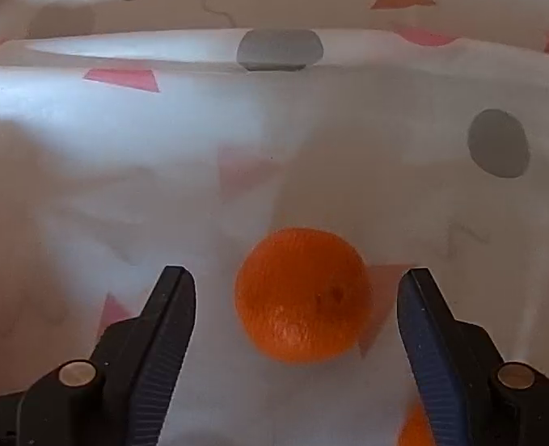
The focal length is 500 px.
Say the depth of the surface at (305, 216). Reply in plain English.
The estimated depth of the surface at (305, 216) from the camera is 16.7 centimetres.
Say the depth of the surface at (331, 199). Reply in plain English.
The estimated depth of the surface at (331, 199) from the camera is 17.0 centimetres.
Say the depth of the surface at (217, 2). Reply in plain English.
The estimated depth of the surface at (217, 2) from the camera is 19.7 centimetres.
Say the depth of the surface at (521, 227). Reply in plain English.
The estimated depth of the surface at (521, 227) from the camera is 17.8 centimetres.
Say the depth of the surface at (314, 56). Reply in plain English.
The estimated depth of the surface at (314, 56) from the camera is 16.8 centimetres.
Say the depth of the surface at (139, 188). Reply in plain English.
The estimated depth of the surface at (139, 188) from the camera is 15.9 centimetres.
